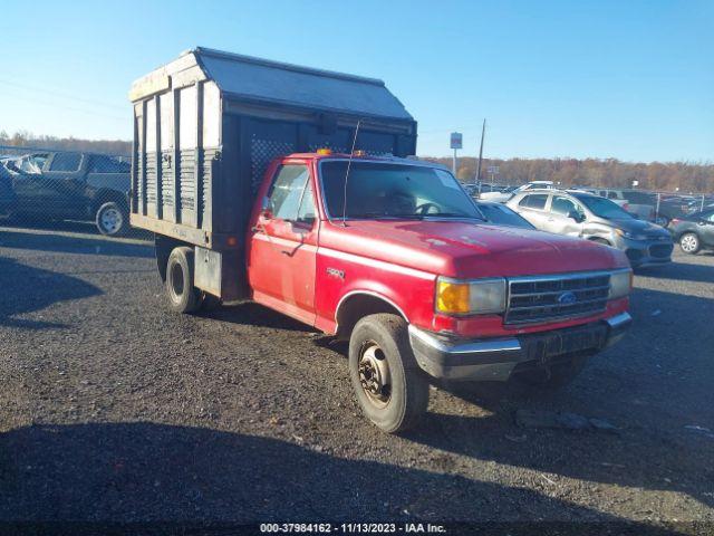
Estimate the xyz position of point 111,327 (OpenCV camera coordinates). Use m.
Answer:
(-2.71, 0.66, 6.36)

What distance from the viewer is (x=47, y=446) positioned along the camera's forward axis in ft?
12.0

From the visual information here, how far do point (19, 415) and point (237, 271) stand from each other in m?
2.35

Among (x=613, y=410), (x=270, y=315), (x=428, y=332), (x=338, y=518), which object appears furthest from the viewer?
(x=270, y=315)

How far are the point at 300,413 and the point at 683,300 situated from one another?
7.42 m

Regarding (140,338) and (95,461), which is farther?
(140,338)

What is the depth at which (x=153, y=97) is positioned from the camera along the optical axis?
726 centimetres

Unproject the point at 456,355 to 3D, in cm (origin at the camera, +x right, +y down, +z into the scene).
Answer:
(61, 53, 352)

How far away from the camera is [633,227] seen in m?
11.7

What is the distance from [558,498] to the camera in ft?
10.9

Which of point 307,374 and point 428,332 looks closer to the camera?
point 428,332

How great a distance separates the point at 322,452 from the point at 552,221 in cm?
1021

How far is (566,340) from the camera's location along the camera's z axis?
12.7ft

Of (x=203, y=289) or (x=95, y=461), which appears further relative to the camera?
(x=203, y=289)

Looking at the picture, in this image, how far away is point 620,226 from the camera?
11.6 m

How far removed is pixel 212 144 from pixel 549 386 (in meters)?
3.93

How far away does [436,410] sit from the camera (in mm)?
4527

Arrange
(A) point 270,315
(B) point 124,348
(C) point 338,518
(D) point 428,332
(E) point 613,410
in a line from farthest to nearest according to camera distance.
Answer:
(A) point 270,315, (B) point 124,348, (E) point 613,410, (D) point 428,332, (C) point 338,518

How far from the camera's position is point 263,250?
5.47m

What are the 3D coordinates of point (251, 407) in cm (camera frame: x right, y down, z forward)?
(-80, 106, 440)

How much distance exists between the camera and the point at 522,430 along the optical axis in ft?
13.9

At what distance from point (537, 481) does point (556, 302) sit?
1166 mm

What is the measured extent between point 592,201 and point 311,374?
9.65 m
